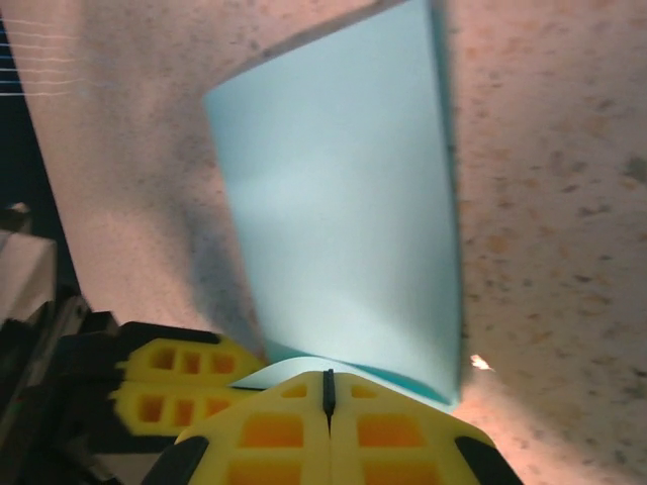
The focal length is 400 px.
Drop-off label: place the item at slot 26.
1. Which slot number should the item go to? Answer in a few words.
Slot 26
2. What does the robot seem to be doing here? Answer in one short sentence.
It seems to be handling or folding a piece of light blue paper.
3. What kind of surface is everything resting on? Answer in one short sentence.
It is a pale surface speckled with brown and grey flecks.
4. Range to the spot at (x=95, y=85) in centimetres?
The spot at (x=95, y=85) is at a depth of 28.1 cm.
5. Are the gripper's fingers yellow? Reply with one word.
Yes
